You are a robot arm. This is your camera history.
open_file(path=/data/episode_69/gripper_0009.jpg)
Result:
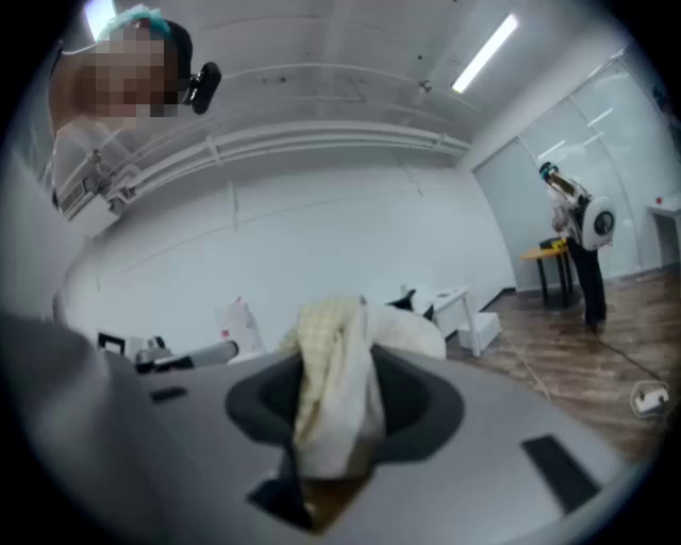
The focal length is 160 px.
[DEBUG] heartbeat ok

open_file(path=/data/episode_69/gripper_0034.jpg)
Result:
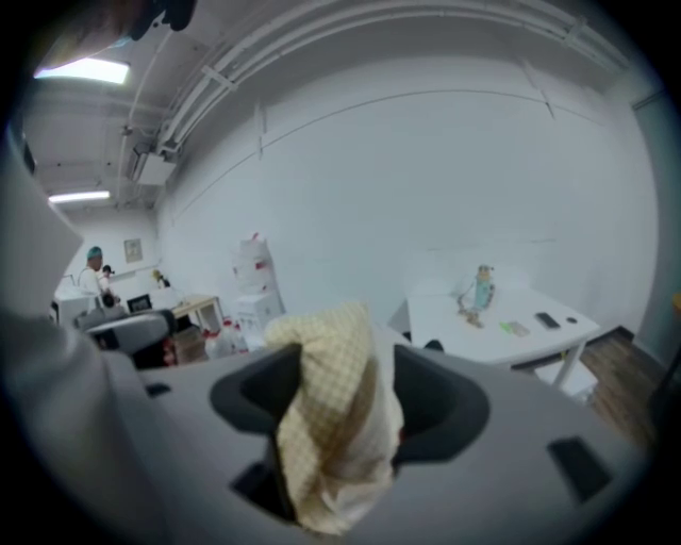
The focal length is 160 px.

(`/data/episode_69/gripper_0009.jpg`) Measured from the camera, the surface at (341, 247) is 1.7 metres away.
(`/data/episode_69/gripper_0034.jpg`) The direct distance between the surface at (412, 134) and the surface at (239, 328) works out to 2.2 metres.
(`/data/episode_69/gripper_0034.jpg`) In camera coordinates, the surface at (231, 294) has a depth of 1.7 metres.
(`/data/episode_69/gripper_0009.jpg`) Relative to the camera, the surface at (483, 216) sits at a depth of 2.4 metres.
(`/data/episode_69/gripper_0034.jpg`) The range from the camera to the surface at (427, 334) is 0.6 metres.
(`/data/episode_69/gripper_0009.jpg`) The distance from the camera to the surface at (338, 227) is 1.8 metres.
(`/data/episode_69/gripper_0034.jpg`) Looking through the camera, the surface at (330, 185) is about 1.0 metres away.
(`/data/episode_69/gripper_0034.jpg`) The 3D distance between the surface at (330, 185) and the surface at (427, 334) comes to 1.1 metres.
